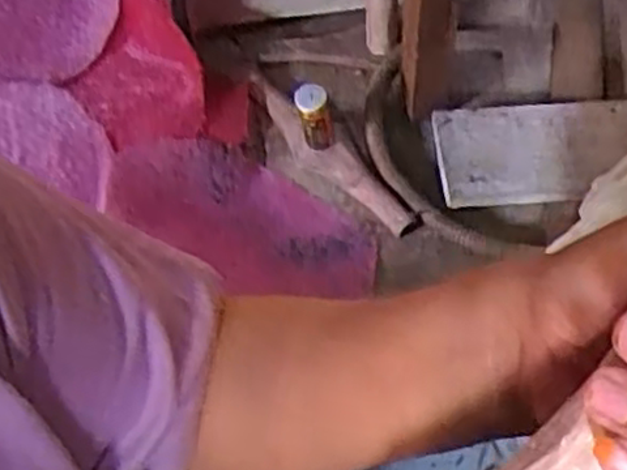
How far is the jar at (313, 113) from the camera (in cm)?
97.7
